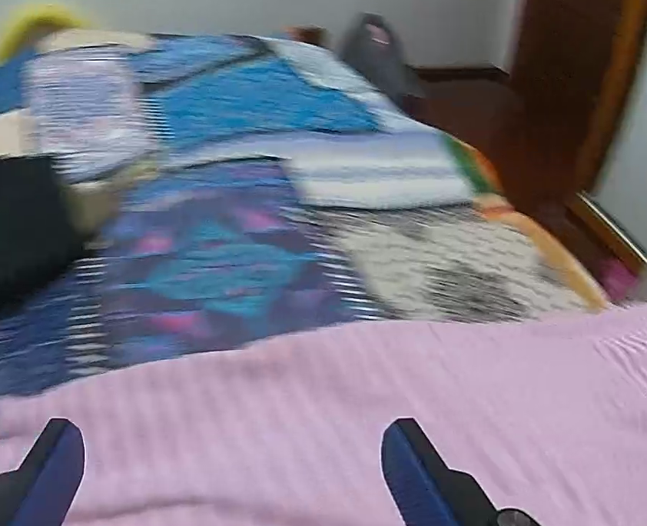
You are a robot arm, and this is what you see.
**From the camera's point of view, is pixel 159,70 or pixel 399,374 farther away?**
pixel 159,70

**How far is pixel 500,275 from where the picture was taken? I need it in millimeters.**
445

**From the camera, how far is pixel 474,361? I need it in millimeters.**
276

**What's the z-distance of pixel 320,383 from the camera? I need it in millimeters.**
252

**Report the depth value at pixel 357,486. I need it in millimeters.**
209

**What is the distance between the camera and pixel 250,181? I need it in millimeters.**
431

